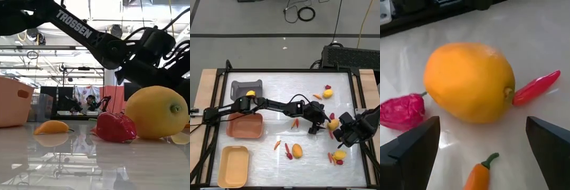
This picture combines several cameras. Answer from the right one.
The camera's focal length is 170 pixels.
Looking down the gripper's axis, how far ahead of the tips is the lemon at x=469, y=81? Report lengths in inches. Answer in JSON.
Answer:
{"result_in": 0.2}
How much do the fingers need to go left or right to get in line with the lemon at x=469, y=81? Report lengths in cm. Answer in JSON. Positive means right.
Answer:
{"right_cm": -1.0}
